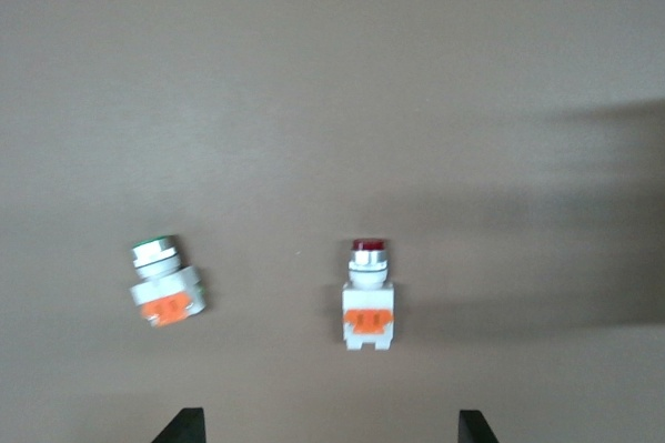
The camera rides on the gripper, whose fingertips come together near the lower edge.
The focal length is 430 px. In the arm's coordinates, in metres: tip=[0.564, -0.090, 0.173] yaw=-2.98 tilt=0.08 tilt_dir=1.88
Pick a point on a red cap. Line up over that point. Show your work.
Red cap: at (361, 244)
Spot straight below the gripper: (342, 320)
Error right in the picture: about 0.015 m
Error up in the picture: about 0.054 m
Picture right, in the arm's axes = (cos(yaw), sin(yaw)) = (cos(-2.98), sin(-2.98)) = (-0.987, -0.161)
Picture up, in the arm's axes = (-sin(yaw), cos(yaw)) = (0.161, -0.987)
Move = error right * picture right + error up * picture up = 0.015 * (-0.987, -0.161) + 0.054 * (0.161, -0.987) = (-0.006, -0.056) m
New position = tip + move = (0.564, -0.090) + (-0.006, -0.056) = (0.558, -0.146) m
Distance to move = sqrt((-0.006)^2 + (-0.056)^2) = 0.056 m
Lined up to begin with (within 0.02 m)? 0.056 >= 0.02, so no
